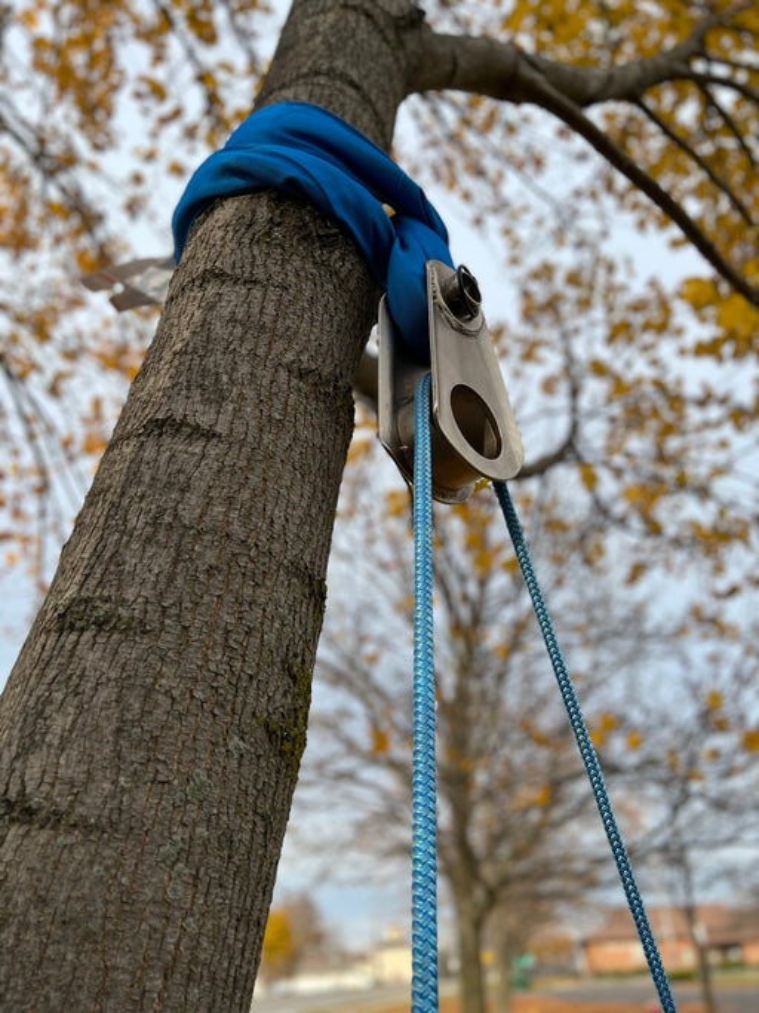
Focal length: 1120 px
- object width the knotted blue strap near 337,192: 19.0 cm
